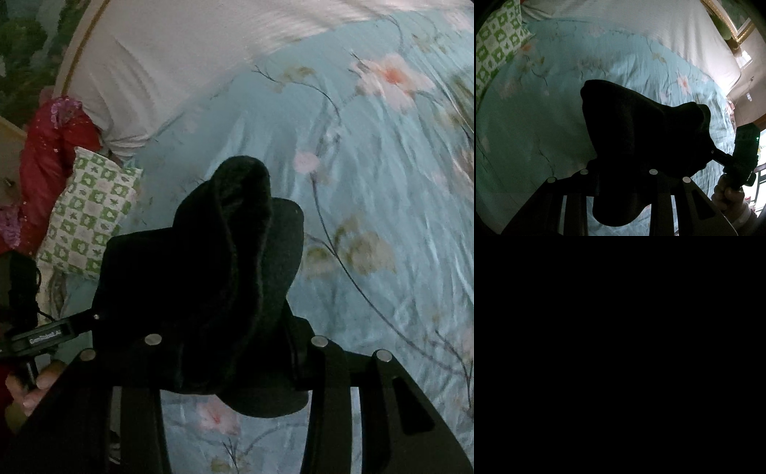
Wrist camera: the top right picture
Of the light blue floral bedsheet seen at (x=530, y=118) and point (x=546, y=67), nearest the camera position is the light blue floral bedsheet seen at (x=530, y=118).
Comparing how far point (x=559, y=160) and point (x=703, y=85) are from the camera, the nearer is point (x=559, y=160).
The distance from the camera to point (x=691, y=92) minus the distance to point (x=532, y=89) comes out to 225 millimetres.
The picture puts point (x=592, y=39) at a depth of 284 millimetres.
